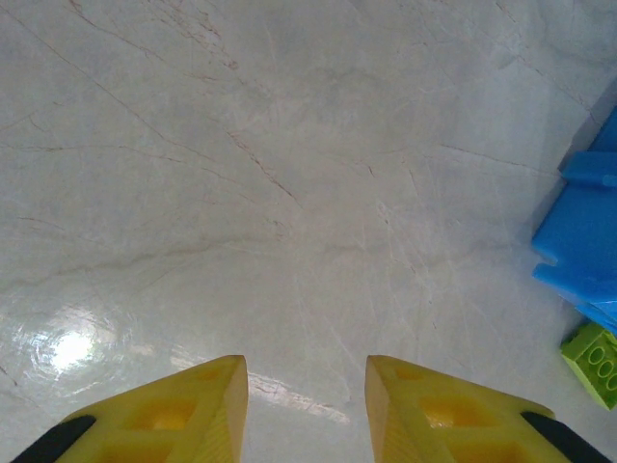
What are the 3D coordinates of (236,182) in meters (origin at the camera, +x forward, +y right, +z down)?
(0.166, -0.029, -0.022)

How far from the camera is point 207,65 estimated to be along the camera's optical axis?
0.152 metres

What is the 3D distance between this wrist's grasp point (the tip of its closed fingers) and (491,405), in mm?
43

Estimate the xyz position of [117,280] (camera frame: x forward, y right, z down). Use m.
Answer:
(0.162, -0.080, 0.020)

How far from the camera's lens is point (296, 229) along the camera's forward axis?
0.178 m

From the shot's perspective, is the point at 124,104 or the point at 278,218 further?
the point at 278,218

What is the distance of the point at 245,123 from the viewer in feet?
0.528

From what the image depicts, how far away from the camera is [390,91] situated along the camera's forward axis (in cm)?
17.5

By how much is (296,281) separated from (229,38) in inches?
4.35

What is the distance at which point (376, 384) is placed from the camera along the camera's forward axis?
8.0cm

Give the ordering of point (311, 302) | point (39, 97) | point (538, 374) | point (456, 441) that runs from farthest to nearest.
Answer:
point (538, 374), point (311, 302), point (39, 97), point (456, 441)

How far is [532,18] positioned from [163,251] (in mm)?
209

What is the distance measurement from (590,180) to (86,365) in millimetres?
264

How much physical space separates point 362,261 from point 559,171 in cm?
12.8

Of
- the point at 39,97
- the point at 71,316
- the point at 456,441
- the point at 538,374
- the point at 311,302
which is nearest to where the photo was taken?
the point at 456,441

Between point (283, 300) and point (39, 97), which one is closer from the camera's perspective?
point (39, 97)

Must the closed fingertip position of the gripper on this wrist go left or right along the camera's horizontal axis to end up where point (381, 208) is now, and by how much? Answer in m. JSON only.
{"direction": "right", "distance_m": 0.038}

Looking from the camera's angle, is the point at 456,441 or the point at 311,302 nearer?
the point at 456,441

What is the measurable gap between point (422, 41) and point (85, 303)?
0.190 meters

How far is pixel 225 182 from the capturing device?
6.48 inches

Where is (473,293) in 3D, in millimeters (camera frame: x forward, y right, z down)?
(217, 98, 35)

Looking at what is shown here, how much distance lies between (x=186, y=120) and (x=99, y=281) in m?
0.077

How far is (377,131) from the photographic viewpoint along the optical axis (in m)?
0.178

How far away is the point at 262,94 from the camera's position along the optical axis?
6.30 inches

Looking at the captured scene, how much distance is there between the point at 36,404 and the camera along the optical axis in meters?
0.165

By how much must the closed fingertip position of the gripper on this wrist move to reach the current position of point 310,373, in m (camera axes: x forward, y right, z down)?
(0.107, 0.003, 0.039)

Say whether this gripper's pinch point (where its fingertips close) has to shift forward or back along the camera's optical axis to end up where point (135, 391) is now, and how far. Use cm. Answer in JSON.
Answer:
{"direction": "back", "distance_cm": 2.1}
